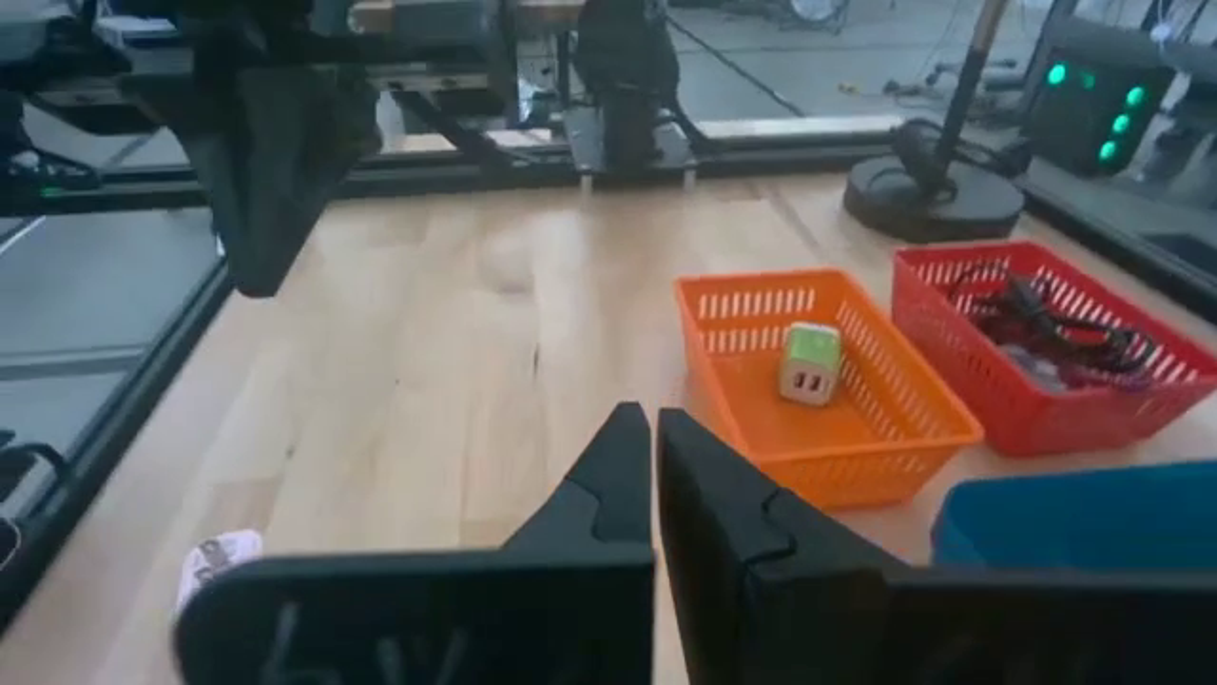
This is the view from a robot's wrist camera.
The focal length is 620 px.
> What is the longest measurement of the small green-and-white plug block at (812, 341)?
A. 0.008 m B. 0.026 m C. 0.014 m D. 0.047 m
D
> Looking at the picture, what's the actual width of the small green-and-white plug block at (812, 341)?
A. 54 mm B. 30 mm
B
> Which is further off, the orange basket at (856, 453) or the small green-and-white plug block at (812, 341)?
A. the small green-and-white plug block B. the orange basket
A
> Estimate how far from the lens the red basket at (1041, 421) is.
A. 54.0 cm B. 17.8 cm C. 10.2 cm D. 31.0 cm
D
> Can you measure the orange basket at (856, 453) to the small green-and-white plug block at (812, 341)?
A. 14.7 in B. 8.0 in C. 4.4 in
C
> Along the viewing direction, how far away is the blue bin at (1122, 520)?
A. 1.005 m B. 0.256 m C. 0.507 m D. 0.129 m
B
